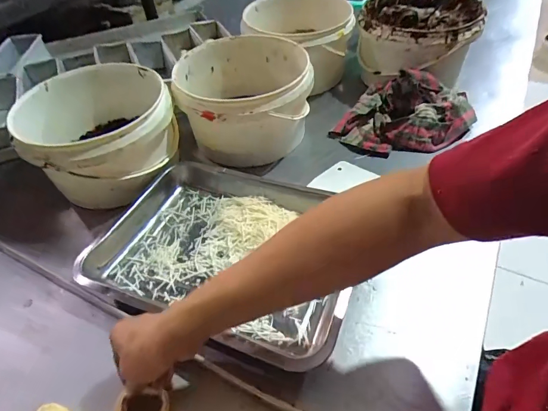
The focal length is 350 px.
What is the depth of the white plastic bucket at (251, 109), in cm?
65.2
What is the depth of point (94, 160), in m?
0.529
